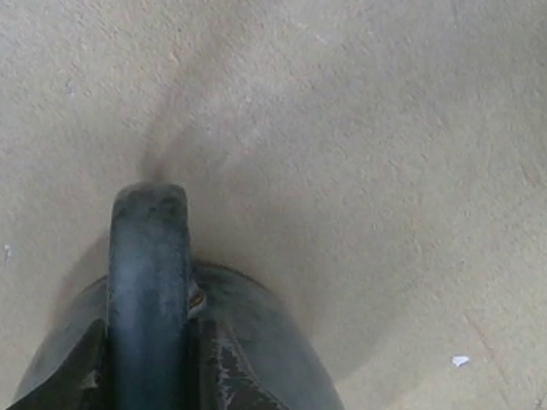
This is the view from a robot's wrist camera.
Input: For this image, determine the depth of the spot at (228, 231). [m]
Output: 0.193
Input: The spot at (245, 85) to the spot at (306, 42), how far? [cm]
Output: 1.8
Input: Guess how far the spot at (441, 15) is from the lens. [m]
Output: 0.165
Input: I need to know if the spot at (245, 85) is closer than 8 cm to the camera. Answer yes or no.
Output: No
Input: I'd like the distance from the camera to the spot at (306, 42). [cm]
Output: 16.3
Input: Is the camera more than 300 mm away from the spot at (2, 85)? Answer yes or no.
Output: No
